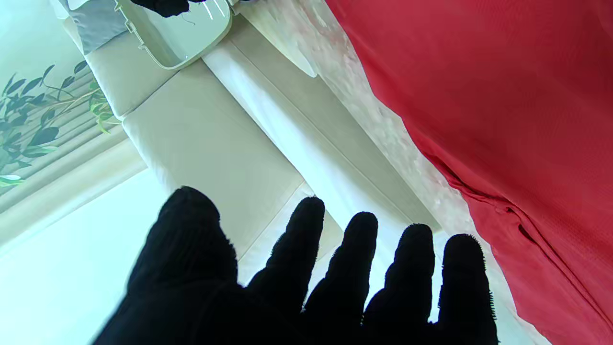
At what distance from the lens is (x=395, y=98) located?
0.286 metres

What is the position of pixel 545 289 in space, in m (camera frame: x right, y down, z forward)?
(0.225, 0.108, 0.246)

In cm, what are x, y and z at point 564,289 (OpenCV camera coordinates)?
(22.1, 9.8, 22.3)

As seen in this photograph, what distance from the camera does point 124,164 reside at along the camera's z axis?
526mm

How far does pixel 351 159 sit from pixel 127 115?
0.468 m

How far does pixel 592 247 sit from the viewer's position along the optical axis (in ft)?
0.569

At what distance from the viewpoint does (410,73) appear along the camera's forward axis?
0.241 meters

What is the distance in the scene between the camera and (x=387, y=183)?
46.6 centimetres

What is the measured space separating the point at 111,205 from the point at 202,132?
0.230 metres

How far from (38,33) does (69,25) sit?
77 mm

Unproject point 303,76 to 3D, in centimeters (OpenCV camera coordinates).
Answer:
(-1.4, -20.5, 53.4)

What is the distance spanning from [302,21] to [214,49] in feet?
0.852

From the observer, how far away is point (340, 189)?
47.2cm

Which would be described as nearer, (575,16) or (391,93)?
(575,16)

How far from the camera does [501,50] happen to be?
0.153m

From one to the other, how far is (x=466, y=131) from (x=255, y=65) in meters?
0.454

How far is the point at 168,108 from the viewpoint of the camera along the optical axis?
1.808ft

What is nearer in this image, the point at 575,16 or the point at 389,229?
the point at 575,16

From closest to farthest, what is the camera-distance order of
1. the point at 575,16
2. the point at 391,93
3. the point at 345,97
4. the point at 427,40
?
the point at 575,16, the point at 427,40, the point at 391,93, the point at 345,97

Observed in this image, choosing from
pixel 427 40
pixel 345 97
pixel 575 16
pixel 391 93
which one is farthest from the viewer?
pixel 345 97

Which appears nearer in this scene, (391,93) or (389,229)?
(391,93)

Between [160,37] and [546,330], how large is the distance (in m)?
0.799

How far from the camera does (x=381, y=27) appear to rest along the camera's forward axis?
23.8 cm
